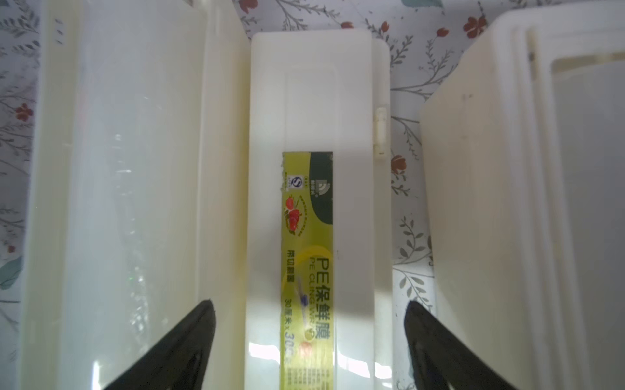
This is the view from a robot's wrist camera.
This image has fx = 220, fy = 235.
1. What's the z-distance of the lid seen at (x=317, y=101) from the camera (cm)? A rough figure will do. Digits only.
13
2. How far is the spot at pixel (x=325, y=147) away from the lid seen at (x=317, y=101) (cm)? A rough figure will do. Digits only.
3
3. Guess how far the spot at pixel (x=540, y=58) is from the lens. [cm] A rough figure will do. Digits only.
8
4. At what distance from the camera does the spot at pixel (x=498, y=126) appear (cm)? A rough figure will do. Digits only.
8
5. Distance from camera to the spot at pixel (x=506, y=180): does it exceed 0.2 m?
Nope
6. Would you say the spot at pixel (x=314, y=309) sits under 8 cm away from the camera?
Nope
